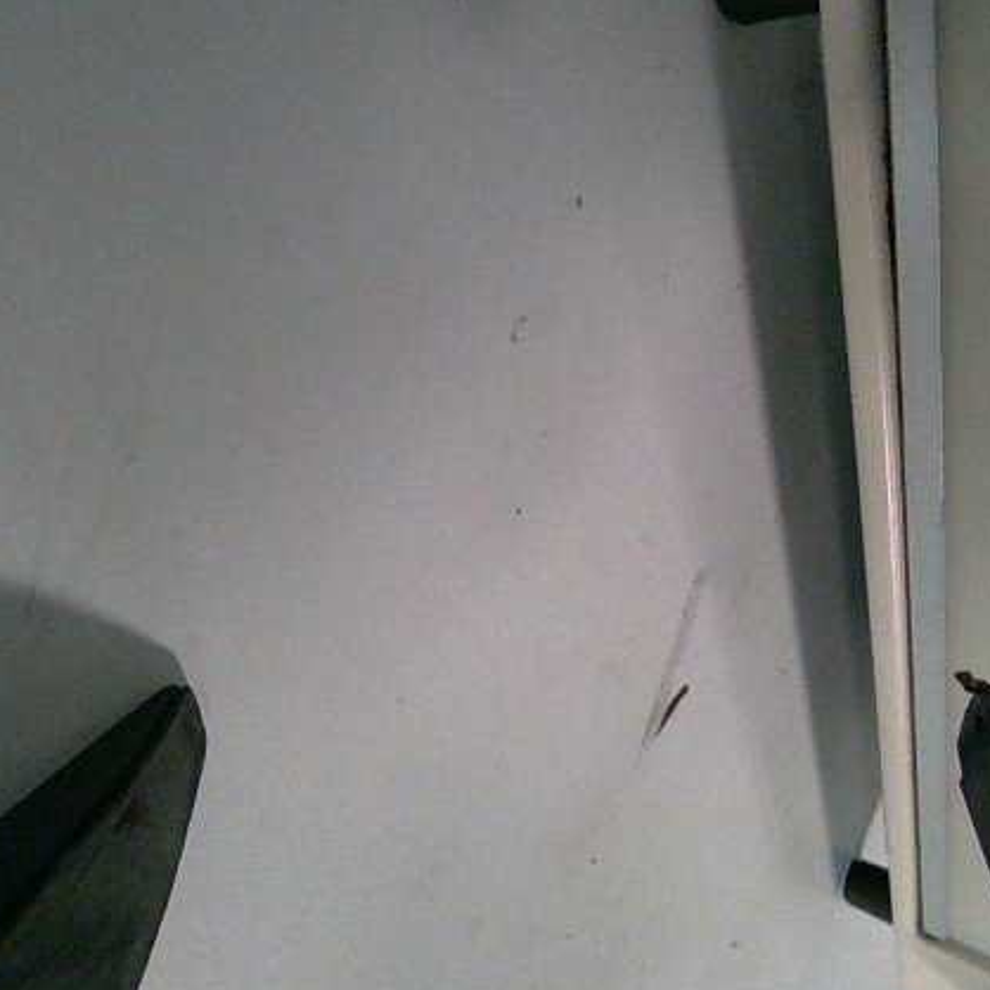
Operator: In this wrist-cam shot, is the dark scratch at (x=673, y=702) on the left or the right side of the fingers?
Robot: right
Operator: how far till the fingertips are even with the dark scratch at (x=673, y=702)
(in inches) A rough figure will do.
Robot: 3 inches
